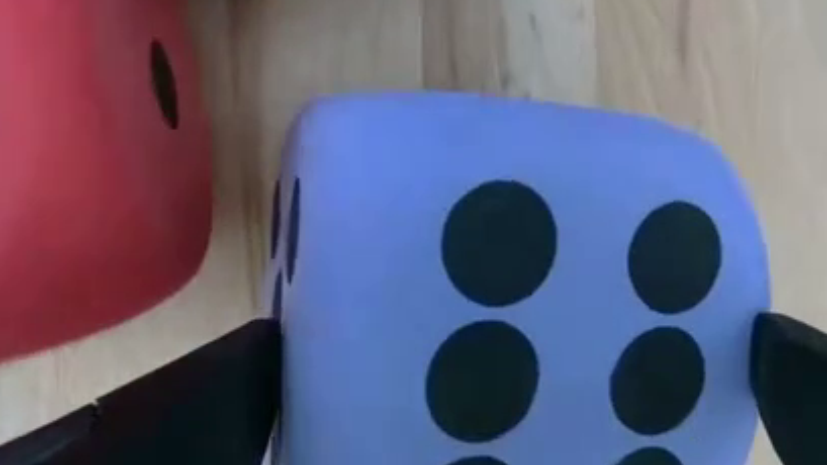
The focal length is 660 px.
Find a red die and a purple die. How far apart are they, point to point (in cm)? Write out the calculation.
Red die: at (5, 126), depth ≈ 7.5 cm
Purple die: at (520, 286), depth ≈ 10.0 cm
Gap across the image ≈ 6.6 cm
Depth gap = 10.0 − 7.5 = 2.5 cm
Distance = √(gap across the image² + depth gap²) = √(6.6² + 2.5²) = 7.1 cm
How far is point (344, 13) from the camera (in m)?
0.156
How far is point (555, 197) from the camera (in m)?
0.100
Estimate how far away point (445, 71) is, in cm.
16.1
